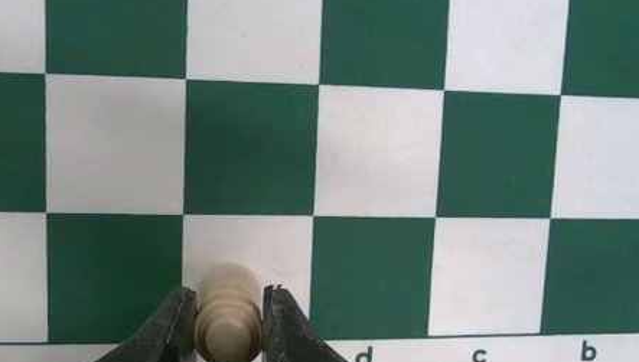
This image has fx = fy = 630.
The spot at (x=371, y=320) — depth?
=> Maybe 18.6 centimeters.
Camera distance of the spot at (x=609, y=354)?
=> 20.6 centimeters, roughly.
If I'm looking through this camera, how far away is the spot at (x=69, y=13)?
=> Around 16.2 centimeters.
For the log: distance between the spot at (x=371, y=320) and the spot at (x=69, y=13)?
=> About 12.0 centimeters apart.
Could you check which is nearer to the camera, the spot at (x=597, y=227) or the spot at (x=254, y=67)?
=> Going with the spot at (x=254, y=67).
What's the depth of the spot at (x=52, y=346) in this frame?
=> 16.6 centimeters, roughly.
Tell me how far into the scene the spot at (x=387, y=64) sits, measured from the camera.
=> Roughly 18.2 centimeters.
